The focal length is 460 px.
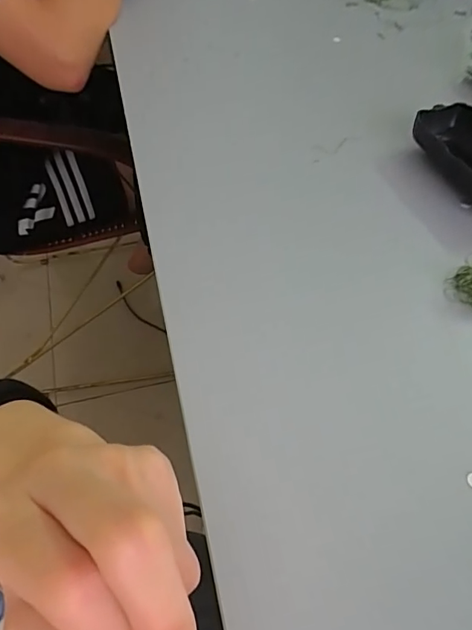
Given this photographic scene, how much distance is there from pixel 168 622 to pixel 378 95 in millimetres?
490

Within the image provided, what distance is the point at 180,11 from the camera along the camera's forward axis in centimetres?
53.6

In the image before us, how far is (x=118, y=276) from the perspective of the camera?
127.4cm

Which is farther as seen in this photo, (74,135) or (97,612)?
(74,135)

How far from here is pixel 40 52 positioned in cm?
46.2

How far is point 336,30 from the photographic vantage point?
1.642 feet

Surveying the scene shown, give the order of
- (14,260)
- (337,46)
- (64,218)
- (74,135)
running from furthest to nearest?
(14,260) → (64,218) → (74,135) → (337,46)

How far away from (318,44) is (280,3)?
0.092 m

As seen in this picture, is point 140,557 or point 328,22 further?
point 328,22

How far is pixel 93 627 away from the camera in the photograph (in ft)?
0.311

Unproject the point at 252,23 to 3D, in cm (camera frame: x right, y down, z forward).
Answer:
(1.7, -30.9, 51.8)

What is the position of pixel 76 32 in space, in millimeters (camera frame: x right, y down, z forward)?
(-156, -272, 466)

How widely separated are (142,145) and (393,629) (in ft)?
2.343

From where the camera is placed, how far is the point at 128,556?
0.095 metres

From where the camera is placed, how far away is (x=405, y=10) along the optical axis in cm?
52.9

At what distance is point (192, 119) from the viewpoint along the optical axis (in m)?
0.524

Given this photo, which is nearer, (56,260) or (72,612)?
(72,612)

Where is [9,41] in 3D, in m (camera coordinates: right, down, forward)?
(-0.220, -0.262, 0.462)

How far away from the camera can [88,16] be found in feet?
1.543

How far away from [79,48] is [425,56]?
33.7cm

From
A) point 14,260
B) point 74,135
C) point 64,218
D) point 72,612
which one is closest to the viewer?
point 72,612

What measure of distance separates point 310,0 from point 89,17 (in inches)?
9.68

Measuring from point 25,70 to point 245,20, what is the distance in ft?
0.781
